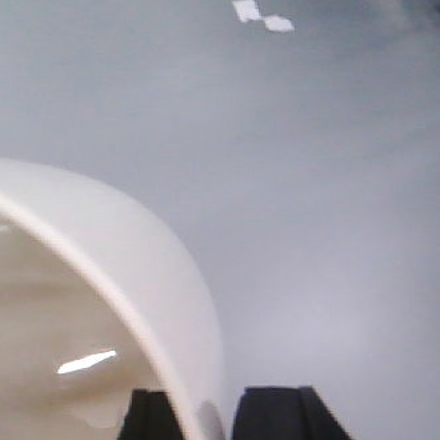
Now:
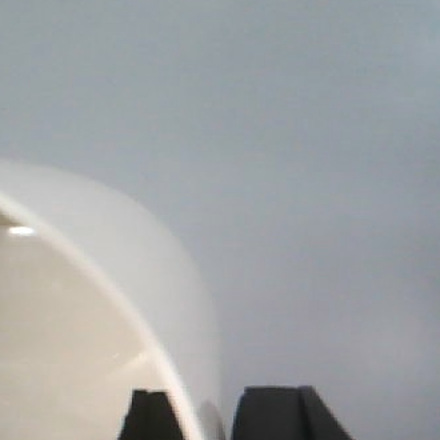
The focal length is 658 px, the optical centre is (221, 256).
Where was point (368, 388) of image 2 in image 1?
[354, 381]
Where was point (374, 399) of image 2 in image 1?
[359, 391]
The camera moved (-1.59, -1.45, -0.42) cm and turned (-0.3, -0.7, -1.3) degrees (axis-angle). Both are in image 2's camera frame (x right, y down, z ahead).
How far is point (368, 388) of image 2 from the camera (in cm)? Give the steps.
Same point in image 1: (354, 381)
Lens distortion: small
Corrected for the turn = (354, 381) rotated by (0.3, 0.7, 1.3) degrees = (359, 381)
Disparity in x = 359 - 368 = -9 px, too small to triangulate
Depth by eye ~ 113.9 cm
